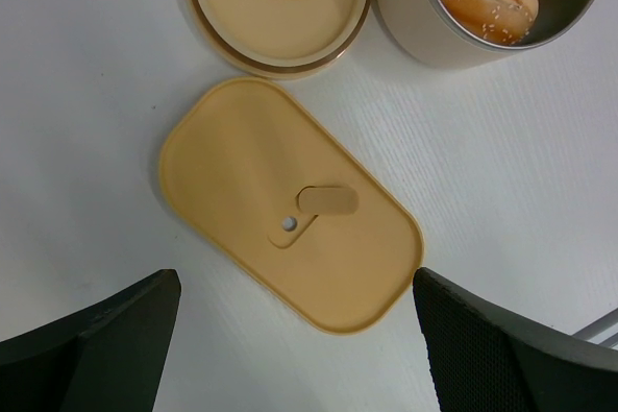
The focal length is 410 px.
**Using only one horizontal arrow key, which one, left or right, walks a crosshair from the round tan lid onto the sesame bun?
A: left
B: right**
B

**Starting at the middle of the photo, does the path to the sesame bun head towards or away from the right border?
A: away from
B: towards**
B

